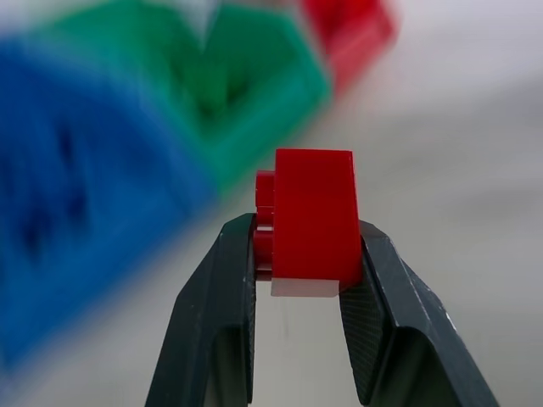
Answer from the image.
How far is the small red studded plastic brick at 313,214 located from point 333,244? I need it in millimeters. 8 millimeters
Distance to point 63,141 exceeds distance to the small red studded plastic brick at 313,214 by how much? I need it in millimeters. 138 millimeters
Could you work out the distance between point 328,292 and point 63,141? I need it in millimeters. 210 millimeters
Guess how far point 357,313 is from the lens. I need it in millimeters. 73 millimeters
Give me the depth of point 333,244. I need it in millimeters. 74 millimeters
